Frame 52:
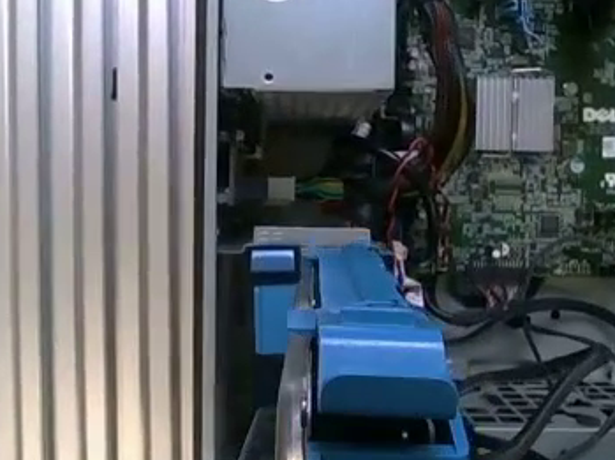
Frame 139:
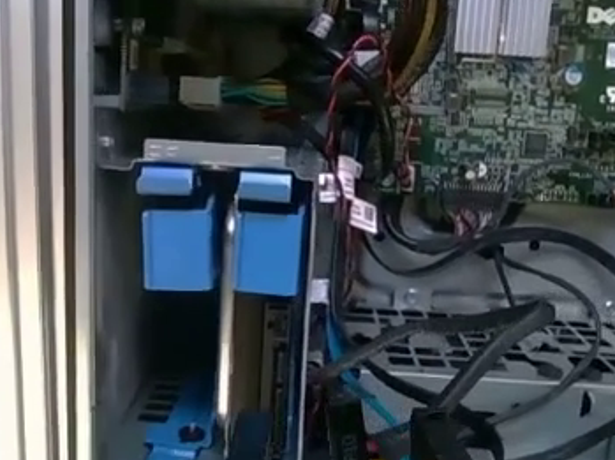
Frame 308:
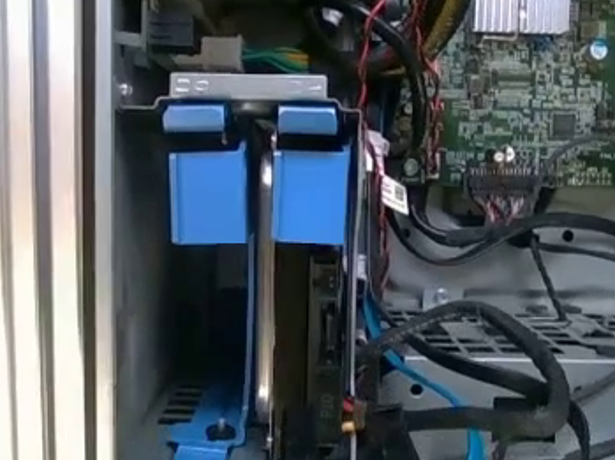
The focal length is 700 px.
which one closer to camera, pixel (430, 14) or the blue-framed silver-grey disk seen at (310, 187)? It looks like the blue-framed silver-grey disk seen at (310, 187) is nearer.
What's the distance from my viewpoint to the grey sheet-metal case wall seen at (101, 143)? Around 7.2 inches.
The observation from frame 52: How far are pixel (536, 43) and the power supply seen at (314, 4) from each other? That's roughly 7.8 inches.
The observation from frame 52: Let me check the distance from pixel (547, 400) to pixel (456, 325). 6.9 inches
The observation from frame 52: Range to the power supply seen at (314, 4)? The power supply seen at (314, 4) sits about 9.9 inches away.
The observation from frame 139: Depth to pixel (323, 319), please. Approximately 11.2 inches.
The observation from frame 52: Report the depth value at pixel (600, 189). It's about 16.0 inches away.
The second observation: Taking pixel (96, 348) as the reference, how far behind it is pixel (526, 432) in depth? Pixel (526, 432) is farther by 2.6 inches.
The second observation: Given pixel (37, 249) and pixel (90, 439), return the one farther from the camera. I think pixel (37, 249).
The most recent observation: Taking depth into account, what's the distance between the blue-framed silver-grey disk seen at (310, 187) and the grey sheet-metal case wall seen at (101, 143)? Best guess: 2.3 inches.
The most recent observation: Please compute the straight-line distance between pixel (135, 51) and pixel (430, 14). Around 4.9 inches, point to point.
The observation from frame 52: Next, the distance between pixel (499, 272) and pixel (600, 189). Close to 3.0 inches.
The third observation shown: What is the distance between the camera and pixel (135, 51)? 7.9 inches.
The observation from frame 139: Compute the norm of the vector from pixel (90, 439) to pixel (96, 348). I get 1.2 inches.
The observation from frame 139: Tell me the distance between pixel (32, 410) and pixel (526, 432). ~10.6 inches
